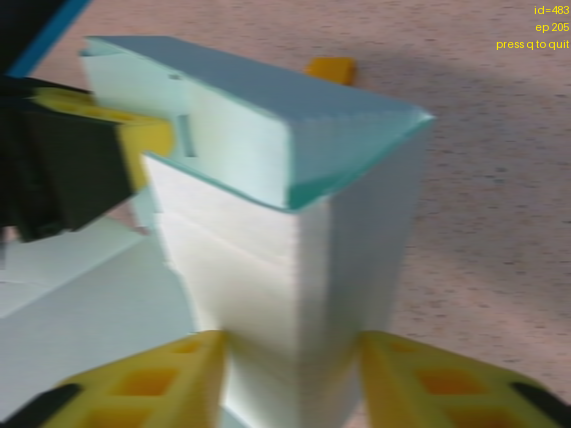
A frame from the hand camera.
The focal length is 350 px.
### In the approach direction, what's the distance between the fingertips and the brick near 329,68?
26.4cm

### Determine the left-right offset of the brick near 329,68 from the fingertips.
right 3.5cm

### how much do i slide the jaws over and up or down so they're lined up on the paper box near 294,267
right 0.0cm, up 3.6cm

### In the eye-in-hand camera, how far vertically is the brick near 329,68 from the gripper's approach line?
up 5.5cm

